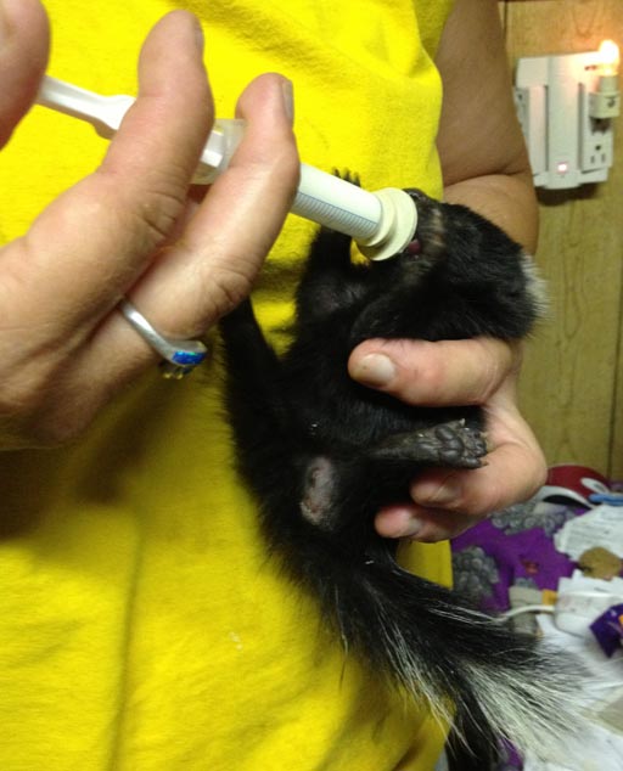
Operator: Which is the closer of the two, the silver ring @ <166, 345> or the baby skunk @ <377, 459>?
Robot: the silver ring
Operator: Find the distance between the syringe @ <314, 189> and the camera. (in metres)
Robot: around 0.361 metres
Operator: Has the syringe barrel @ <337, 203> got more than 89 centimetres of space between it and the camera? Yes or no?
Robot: no
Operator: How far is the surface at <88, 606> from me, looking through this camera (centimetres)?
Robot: around 38.8 centimetres
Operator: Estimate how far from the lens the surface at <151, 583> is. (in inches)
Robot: around 16.3 inches
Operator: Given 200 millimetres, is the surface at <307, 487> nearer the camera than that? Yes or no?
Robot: no
